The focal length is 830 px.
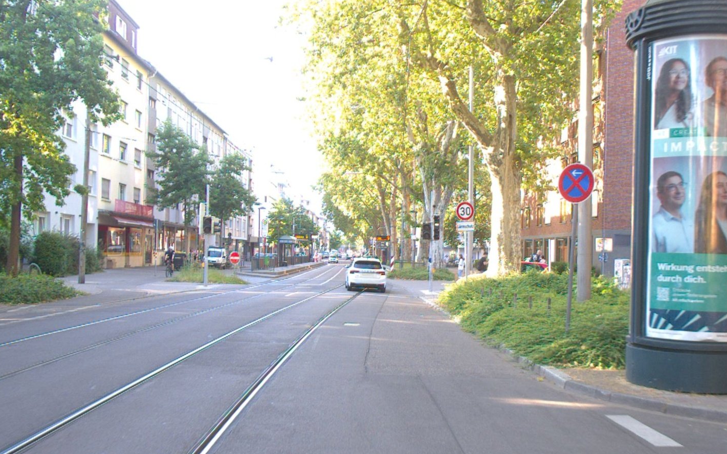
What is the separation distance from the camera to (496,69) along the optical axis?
94.8 feet

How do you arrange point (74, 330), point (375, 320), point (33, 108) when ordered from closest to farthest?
point (74, 330) < point (375, 320) < point (33, 108)

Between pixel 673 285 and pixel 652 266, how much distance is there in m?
0.33

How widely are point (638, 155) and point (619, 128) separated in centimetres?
4720

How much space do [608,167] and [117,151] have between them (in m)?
33.6

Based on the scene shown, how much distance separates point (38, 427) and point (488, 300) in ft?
45.8

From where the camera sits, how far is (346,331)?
16.9 meters

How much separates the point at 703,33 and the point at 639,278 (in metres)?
2.82

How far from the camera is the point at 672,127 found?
9.65m

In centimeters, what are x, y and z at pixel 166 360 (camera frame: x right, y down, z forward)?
(-282, 182, 1187)

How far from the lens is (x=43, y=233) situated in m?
41.5

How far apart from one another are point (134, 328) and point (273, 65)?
19.2ft

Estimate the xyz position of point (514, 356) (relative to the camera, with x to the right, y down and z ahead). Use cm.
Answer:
(251, 206, 1363)

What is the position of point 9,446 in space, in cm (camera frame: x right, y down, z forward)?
(-279, 165, 657)

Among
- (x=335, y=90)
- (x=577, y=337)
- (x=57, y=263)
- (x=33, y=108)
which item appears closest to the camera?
(x=577, y=337)

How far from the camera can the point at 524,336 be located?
44.2ft

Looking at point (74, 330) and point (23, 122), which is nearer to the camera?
point (74, 330)

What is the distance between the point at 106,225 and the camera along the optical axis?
56.2 metres

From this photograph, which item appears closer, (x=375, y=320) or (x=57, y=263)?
(x=375, y=320)

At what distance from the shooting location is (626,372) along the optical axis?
10.6 meters

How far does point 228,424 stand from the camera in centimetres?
760

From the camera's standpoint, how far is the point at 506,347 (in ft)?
47.2

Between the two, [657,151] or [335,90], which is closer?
[657,151]
